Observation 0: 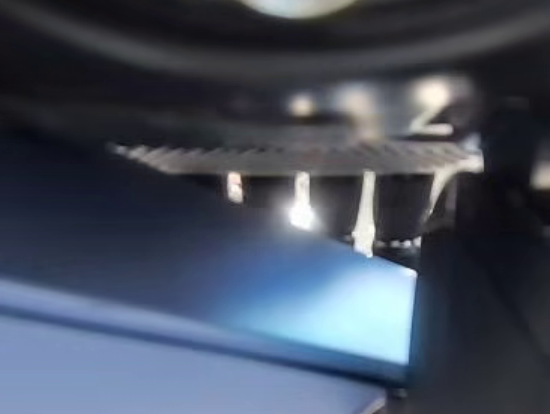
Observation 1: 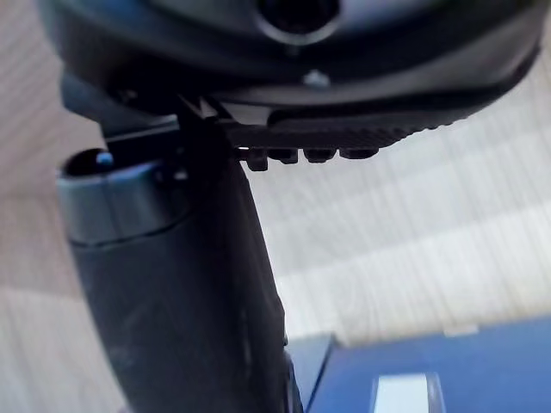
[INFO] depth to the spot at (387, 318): 334 mm
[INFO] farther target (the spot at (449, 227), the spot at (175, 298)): the spot at (449, 227)
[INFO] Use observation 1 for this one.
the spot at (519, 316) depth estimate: 293 mm
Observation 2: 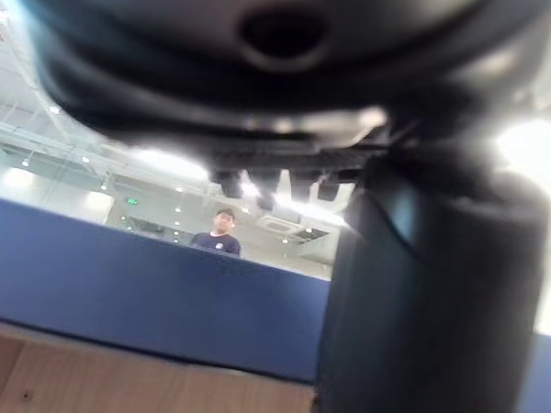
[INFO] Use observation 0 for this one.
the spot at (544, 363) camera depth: 42 mm
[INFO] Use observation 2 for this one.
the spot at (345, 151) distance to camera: 61 mm
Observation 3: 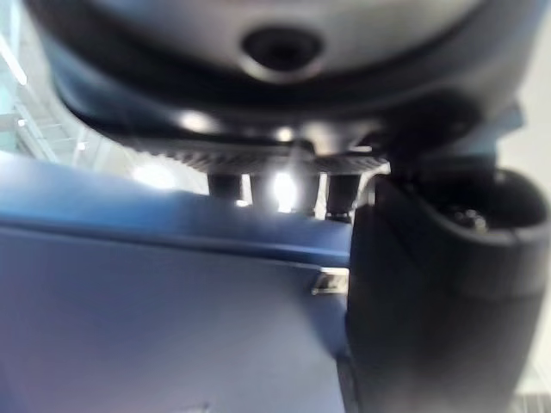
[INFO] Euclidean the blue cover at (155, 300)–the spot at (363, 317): 55 mm
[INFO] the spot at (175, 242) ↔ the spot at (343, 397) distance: 85 mm
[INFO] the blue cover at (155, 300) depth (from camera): 67 mm
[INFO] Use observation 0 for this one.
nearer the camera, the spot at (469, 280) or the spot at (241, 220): the spot at (469, 280)
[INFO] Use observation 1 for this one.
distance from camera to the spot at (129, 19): 41 mm
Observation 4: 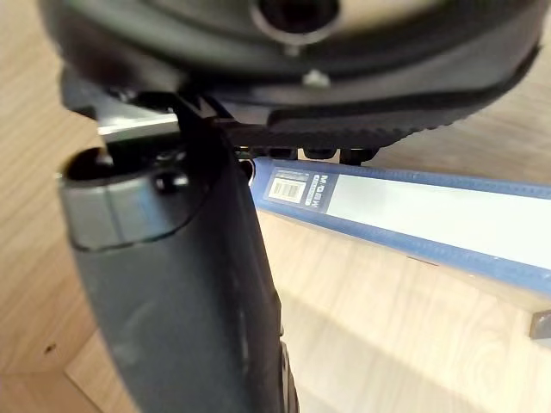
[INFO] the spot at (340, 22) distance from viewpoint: 38 mm
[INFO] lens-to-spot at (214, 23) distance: 37 mm
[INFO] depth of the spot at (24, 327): 267 mm
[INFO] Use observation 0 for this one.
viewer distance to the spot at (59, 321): 54 mm
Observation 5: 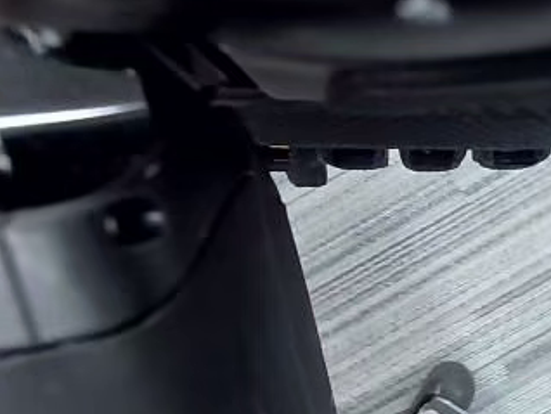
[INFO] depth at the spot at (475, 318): 568 mm
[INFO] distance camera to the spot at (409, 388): 568 mm
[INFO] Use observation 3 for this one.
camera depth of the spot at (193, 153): 64 mm
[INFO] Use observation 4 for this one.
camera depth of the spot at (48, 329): 292 mm
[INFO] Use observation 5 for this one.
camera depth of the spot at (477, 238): 594 mm
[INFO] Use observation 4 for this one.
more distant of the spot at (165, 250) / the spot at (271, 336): the spot at (271, 336)
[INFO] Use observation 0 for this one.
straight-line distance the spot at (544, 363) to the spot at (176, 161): 63 mm
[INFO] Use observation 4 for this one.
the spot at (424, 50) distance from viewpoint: 41 mm
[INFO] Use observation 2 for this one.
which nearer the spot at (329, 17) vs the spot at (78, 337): the spot at (329, 17)
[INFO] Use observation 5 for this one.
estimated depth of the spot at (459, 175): 623 mm
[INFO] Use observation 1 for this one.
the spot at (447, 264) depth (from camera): 310 mm
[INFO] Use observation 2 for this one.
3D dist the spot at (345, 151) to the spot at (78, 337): 95 mm
